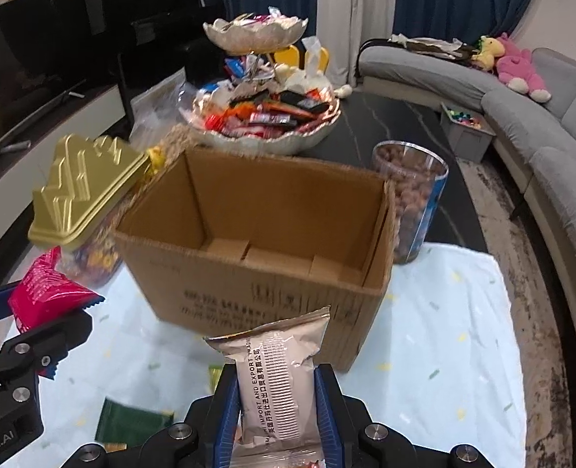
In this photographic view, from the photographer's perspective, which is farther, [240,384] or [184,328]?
[184,328]

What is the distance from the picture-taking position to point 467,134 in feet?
4.52

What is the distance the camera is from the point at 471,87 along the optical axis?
1.42 meters

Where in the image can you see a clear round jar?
(410, 200)

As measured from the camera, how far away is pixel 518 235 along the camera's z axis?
106.7 centimetres

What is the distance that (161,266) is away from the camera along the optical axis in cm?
24.4

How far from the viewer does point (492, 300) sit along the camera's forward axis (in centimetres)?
35.6

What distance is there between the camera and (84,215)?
0.34 meters

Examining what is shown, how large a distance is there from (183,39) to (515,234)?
2.18 meters

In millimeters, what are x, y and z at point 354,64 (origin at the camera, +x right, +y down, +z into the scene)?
(525, -1369, 2171)

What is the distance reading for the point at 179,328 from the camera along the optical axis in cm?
33.5

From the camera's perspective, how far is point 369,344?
32.3cm

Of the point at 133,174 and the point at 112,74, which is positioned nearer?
the point at 133,174

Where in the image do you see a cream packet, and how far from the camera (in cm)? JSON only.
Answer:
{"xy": [275, 386], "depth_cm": 9.6}

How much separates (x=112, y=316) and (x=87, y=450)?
1.133 ft

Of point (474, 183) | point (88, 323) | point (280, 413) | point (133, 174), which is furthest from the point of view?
point (474, 183)

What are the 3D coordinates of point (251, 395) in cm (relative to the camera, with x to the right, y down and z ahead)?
(-1.3, 5.5, 9.6)

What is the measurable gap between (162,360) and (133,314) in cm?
8.0

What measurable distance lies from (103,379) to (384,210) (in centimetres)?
35.4
